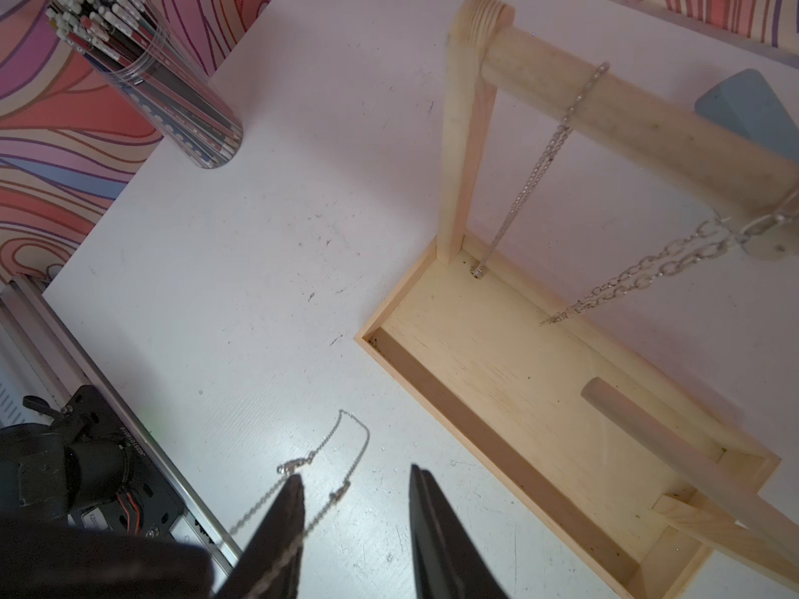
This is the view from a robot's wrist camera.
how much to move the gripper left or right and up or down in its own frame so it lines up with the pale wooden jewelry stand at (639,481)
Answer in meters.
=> Right by 0.241 m, down by 0.175 m.
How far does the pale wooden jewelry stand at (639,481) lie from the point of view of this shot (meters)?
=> 0.292 m.
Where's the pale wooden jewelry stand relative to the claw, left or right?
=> Right.
